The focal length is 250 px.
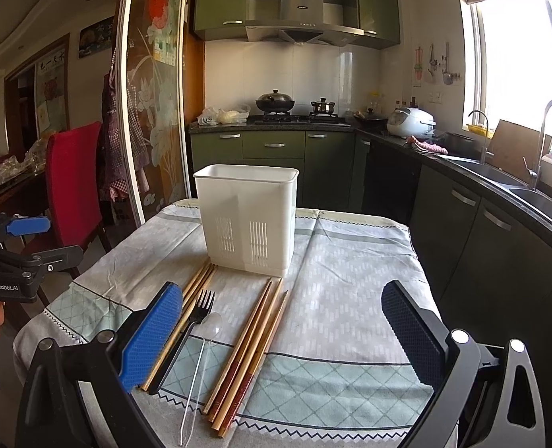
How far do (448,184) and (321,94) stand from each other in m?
1.690

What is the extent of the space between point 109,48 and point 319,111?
2347 mm

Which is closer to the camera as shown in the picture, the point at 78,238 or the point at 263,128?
the point at 78,238

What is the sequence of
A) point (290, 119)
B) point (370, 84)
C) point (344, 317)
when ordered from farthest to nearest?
point (370, 84) → point (290, 119) → point (344, 317)

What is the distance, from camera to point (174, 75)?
131.8 centimetres

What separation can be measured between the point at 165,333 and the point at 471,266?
0.933 metres

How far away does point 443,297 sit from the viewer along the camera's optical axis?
2.652 ft

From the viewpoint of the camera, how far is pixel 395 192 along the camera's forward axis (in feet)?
4.002

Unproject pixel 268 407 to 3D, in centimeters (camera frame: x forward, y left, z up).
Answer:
(19.5, 0.8, -18.4)

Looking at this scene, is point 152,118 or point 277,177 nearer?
point 277,177

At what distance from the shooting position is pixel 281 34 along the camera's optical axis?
1.625 meters

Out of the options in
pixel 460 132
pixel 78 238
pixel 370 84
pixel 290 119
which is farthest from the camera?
pixel 370 84

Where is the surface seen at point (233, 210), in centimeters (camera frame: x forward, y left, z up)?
(33.6, 5.9, 1.9)

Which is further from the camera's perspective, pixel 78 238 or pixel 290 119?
pixel 290 119

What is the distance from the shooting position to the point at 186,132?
1664mm

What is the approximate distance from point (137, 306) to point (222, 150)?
63.66 inches

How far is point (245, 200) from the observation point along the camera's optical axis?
323 mm

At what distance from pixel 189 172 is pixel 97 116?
1.533 meters

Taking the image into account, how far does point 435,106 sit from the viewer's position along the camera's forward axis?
1.378 m

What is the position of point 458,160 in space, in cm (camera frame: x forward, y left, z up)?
(91.5, -88.6, 30.4)

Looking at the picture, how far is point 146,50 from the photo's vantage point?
2.835 ft

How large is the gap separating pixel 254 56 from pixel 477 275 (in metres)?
2.304

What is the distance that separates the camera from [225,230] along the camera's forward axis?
35.7 cm
